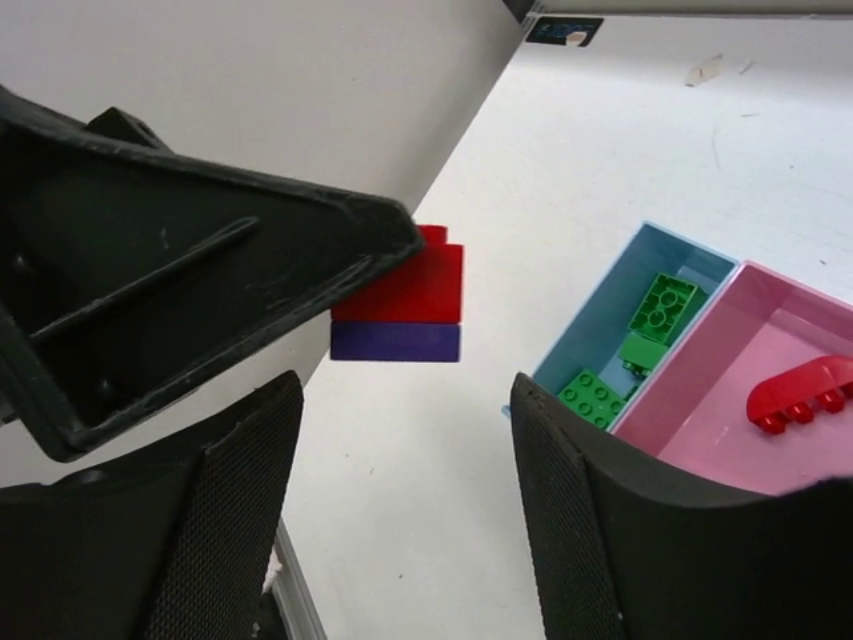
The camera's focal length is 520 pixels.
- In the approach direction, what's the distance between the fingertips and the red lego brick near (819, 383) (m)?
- approximately 0.076 meters
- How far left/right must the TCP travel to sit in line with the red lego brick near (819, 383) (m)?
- 0.222 meters to the right
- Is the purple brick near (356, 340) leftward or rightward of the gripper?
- left
